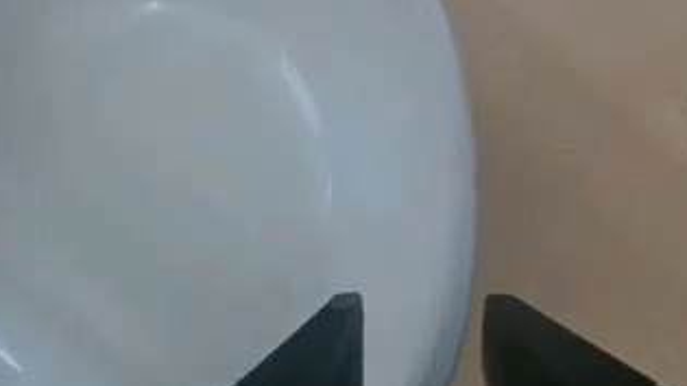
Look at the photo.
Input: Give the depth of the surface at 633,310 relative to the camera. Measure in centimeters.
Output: It's about 15.4 cm away.
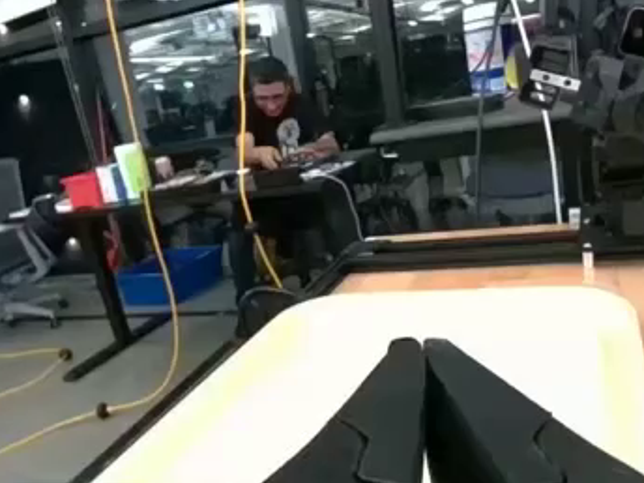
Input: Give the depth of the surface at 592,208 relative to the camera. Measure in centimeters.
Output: It's about 74.9 cm away.
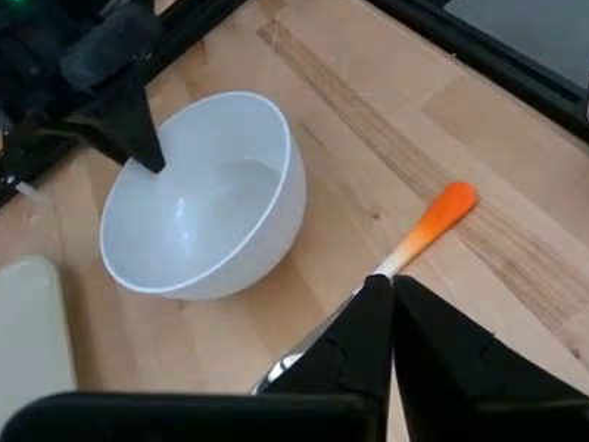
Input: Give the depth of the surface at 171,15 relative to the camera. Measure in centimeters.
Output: It's about 57.0 cm away.
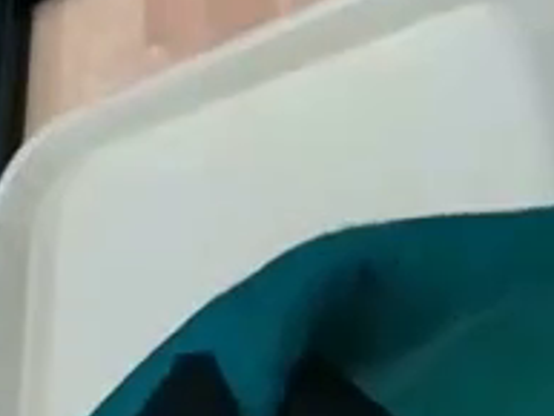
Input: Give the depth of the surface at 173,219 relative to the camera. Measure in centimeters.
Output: It's about 49.7 cm away.
